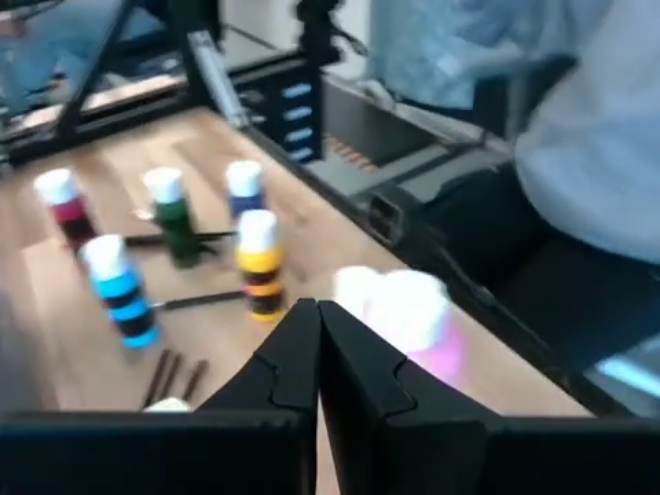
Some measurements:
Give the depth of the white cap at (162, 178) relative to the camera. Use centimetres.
38.6 centimeters.

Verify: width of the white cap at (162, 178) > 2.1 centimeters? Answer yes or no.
Yes.

